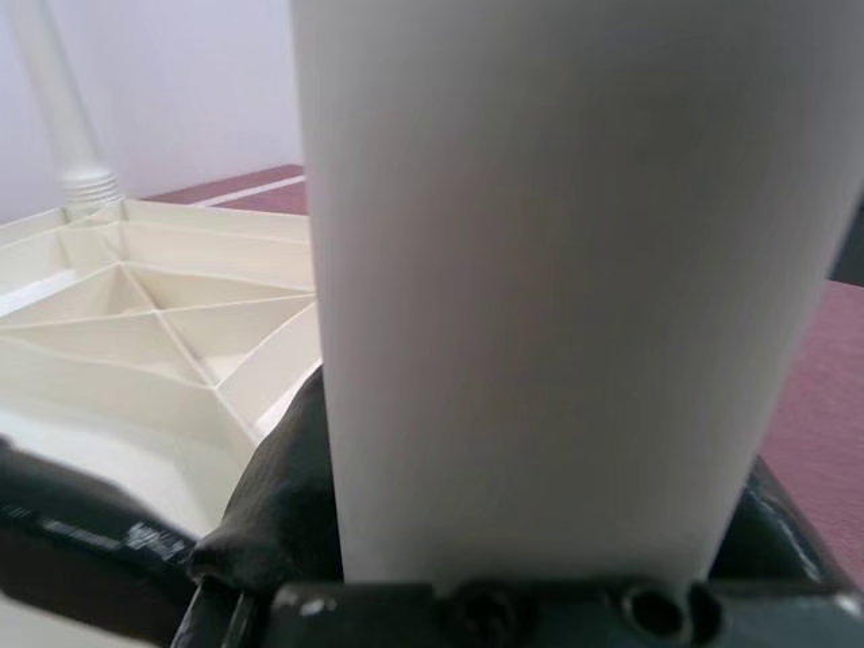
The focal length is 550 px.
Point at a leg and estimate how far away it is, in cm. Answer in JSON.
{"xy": [542, 269], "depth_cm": 5.0}
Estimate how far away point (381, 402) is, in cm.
6.2
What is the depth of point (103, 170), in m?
0.469
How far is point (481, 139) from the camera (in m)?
0.047
